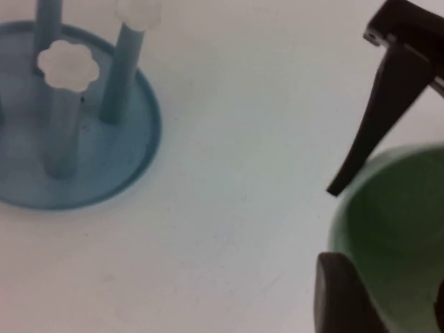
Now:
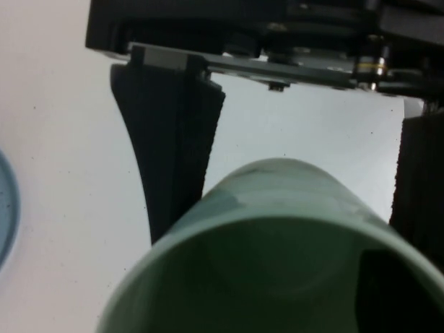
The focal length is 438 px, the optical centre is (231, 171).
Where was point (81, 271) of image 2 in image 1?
[168, 227]
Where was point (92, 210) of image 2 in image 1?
[192, 183]
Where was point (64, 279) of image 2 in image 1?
[153, 228]
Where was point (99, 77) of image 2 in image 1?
[234, 83]
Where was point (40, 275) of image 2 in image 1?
[136, 216]
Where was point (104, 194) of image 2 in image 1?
[206, 175]
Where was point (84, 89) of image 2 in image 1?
[220, 87]
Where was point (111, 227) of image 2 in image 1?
[202, 204]
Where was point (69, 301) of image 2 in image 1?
[151, 247]
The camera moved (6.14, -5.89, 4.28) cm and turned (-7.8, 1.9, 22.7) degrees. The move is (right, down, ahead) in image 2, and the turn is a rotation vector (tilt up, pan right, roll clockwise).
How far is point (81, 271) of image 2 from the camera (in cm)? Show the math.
In image 1: (168, 227)
Lens distortion: small
With the camera's turn undone = (168, 227) rotated by (7.8, -1.9, -22.7) degrees = (169, 191)
Parallax in x = 169 − 81 = 88 px
Pixels from centre = 169 − 231 = -62 px
Depth = (focal length × move right − pixels from centre × move ahead) / parallax = (438 × 6.14 − (-62) × 4.28) / 88 = (2689.32 − (-265.36)) / 88 = 2954.68 / 88 = 33.6 cm
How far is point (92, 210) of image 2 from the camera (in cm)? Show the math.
In image 1: (192, 183)
Lens distortion: small
With the camera's turn undone = (192, 183) rotated by (7.8, -1.9, -22.7) degrees = (174, 142)
Parallax in x = 174 − 92 = 82 px
Pixels from centre = 174 − 231 = -57 px
Depth = (focal length × move right − pixels from centre × move ahead) / parallax = (438 × 6.14 − (-57) × 4.28) / 82 = (2689.32 − (-243.96)) / 82 = 2933.28 / 82 = 35.8 cm
